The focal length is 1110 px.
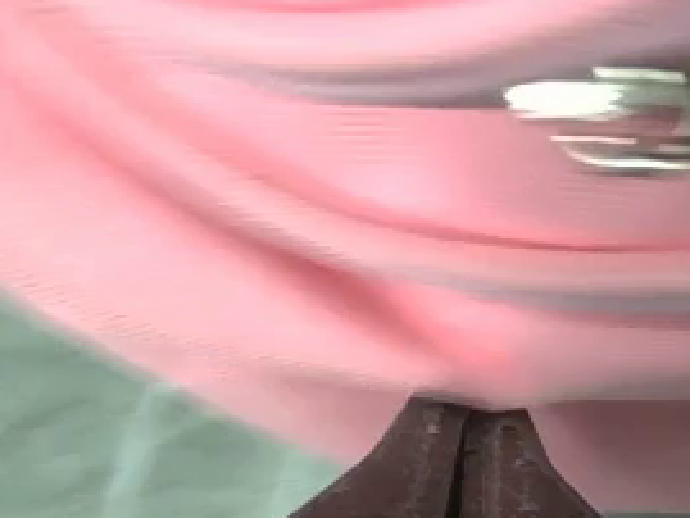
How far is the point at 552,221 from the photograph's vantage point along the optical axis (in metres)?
0.11

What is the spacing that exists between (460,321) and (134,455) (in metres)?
0.10

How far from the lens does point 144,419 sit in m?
0.20

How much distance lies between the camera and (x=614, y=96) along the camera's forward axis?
0.303ft

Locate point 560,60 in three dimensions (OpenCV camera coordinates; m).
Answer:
(0.018, -0.017, 0.092)

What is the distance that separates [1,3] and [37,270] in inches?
1.32

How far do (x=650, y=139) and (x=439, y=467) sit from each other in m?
0.04

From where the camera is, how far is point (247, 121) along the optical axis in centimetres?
11.7

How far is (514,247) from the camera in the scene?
10.9cm

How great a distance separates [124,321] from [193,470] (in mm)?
67

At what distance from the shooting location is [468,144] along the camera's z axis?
106mm

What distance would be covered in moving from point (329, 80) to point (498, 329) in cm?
3.3

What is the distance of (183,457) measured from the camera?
20.2 cm

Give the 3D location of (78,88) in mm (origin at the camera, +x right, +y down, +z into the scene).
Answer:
(-29, -19, 129)

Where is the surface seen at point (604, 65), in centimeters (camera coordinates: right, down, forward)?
(2.2, -1.6, 9.2)

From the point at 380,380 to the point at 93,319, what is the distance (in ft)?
0.13

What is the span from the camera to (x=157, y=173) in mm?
129

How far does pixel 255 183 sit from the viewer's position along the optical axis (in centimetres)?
12.1
